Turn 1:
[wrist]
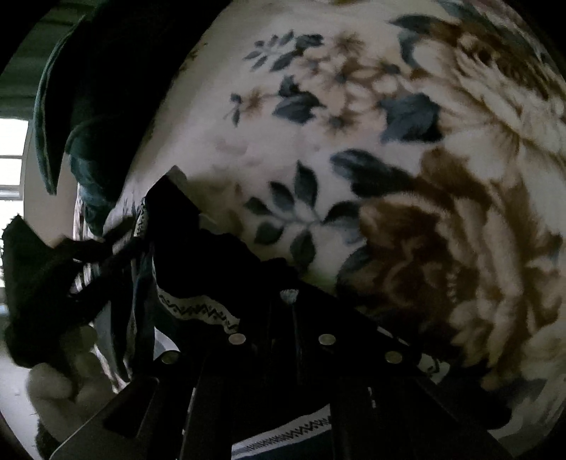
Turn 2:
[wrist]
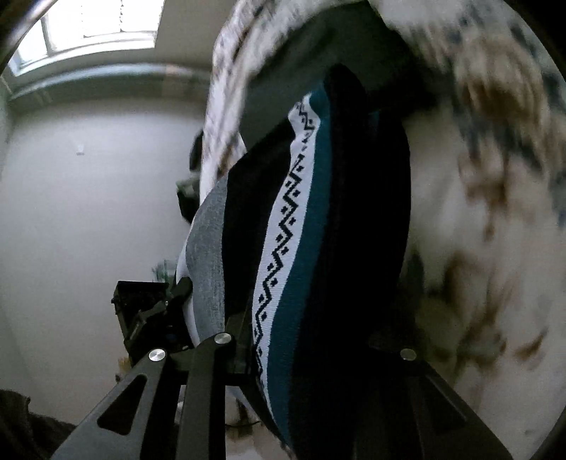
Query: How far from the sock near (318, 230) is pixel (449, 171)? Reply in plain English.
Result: I'd say 6.3 inches.
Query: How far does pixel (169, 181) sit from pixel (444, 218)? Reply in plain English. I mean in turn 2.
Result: That's roughly 75.0 inches.
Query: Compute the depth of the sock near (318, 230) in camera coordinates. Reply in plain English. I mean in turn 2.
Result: Looks like 2.4 inches.
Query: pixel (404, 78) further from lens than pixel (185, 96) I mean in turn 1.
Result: no
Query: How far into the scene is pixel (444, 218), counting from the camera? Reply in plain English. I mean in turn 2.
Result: Roughly 5.7 inches from the viewpoint.
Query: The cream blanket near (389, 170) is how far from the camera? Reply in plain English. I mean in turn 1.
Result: 4.9 inches.
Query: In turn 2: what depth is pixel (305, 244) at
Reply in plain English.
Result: Approximately 2.4 inches.
